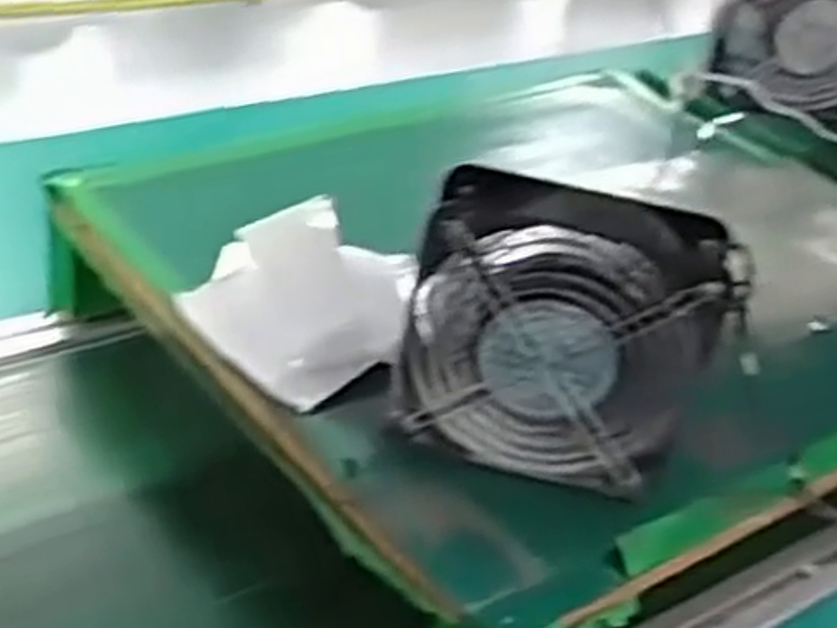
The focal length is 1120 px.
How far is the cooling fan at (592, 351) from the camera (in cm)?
59.2
